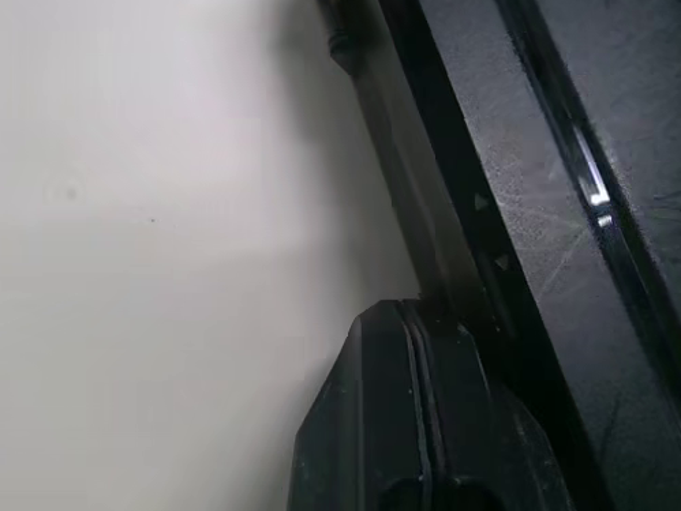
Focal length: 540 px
Point (199, 483) has a depth from the camera of 3.4 inches.
The real-world distance between point (199, 483) and point (640, 352) is approximately 2.7 inches.
Of point (545, 510) and point (212, 240), the lower depth value goes to point (545, 510).
Point (381, 408) is at a depth of 2.5 inches.
From the camera's viewpoint, the closer of point (640, 352) and point (336, 89) is point (640, 352).
From the lens, point (442, 448) is about 2.3 inches away.
Straight-line distance, point (336, 89) to point (381, 408): 2.9 inches.
